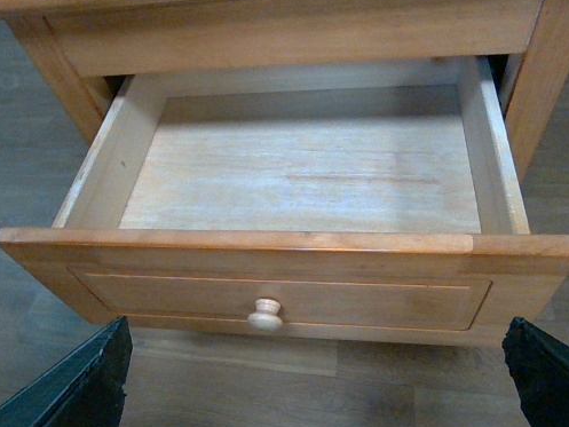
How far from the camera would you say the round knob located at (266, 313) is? 13.1 in, roughly.
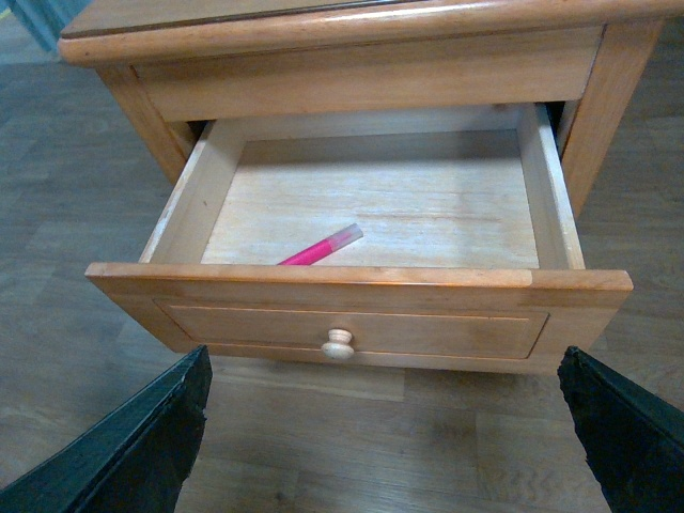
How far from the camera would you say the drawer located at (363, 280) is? 11.1 in, roughly.
